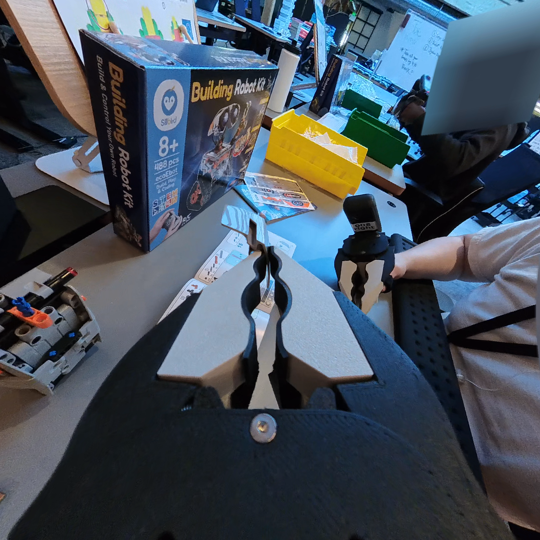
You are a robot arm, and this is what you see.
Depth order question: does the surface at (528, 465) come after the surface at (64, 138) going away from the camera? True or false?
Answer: false
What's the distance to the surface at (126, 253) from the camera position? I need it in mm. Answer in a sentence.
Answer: The camera is 324 millimetres from the surface at (126, 253).
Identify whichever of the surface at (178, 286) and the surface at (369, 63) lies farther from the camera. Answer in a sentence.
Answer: The surface at (369, 63) is deeper.
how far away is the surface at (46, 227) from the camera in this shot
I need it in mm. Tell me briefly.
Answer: Around 309 millimetres.
